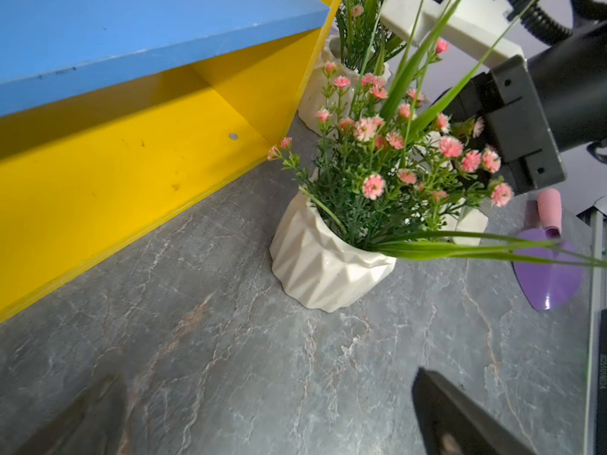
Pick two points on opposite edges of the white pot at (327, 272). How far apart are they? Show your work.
True size ~ 8.0 cm
Opposite edges: (276, 230), (365, 293)
Size in the image = sqrt((365 - 276)**2 + (293 - 230)**2) = 109 px
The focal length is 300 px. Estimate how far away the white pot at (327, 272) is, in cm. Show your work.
Depth = focal length * true size / size in the image = 300 * 8.0 / 109 = 22.0 cm
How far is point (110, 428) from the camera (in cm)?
8.4
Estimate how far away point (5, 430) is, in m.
0.16
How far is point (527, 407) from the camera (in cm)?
25.8
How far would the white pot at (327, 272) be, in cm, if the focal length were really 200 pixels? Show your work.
Depth = focal length * true size / size in the image = 200 * 8.0 / 109 = 14.7 cm
